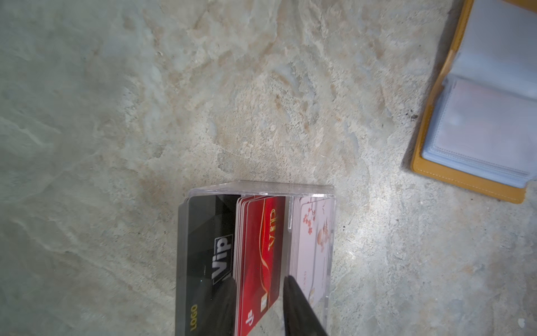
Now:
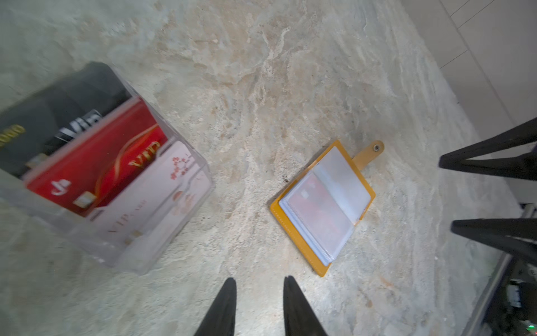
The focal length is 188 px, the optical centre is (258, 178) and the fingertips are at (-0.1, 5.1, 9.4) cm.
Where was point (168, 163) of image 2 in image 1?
[303, 227]
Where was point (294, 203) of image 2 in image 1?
[444, 142]
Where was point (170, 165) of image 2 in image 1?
[305, 227]
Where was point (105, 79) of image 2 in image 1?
[198, 207]
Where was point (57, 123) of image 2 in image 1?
[206, 277]
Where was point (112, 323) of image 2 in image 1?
out of view
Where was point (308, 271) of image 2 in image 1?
[493, 204]
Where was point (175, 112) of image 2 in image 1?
[245, 143]
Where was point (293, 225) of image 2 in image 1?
[453, 169]
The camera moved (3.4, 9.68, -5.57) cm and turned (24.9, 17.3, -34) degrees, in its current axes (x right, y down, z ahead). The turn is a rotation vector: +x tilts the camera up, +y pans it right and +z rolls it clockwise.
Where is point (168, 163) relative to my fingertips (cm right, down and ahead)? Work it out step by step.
In image 1: (303, 227)
Lens distortion: small
With the camera's turn undone = (303, 227) rotated by (-24.9, -17.3, 34) degrees = (179, 333)
Shift in y = 333 - 163 = 170 px
Pixels from centre = 333 - 178 = 155 px
Depth = (focal length * move down - pixels from centre * move ahead) / shift = (188 * 9.68 - 155 * (-5.57)) / 170 = (1819.84 - (-863.35)) / 170 = 2683.19 / 170 = 15.8 cm
Right of the camera = (x - centre x) * depth / focal length = (168 - 258) * 15.8 / 188 = -7.6 cm
Down from the camera = (y - centre y) * depth / focal length = (163 - 178) * 15.8 / 188 = -1.3 cm
From the fingertips = (right, down, depth) - fingertips = (-7.6, -1.3, 15.8) - (-0.1, 5.1, 9.4) = (-7.5, -6.4, 6.4) cm
Between the fingers? no
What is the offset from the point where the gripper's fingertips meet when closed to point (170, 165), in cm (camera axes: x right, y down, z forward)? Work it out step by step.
In image 1: (305, 227)
Lens distortion: small
With the camera's turn undone = (305, 227) rotated by (-24.9, -17.3, 34) degrees = (181, 334)
Shift in y = 334 - 165 = 169 px
Pixels from centre = 334 - 178 = 156 px
Depth = (focal length * move down - pixels from centre * move ahead) / shift = (188 * 9.68 - 156 * (-5.57)) / 169 = (1819.84 - (-868.92)) / 169 = 2688.76 / 169 = 15.9 cm
Right of the camera = (x - centre x) * depth / focal length = (170 - 258) * 15.9 / 188 = -7.4 cm
Down from the camera = (y - centre y) * depth / focal length = (165 - 178) * 15.9 / 188 = -1.1 cm
From the fingertips = (right, down, depth) - fingertips = (-7.4, -1.1, 15.9) - (-0.1, 5.1, 9.4) = (-7.3, -6.2, 6.5) cm
Between the fingers? no
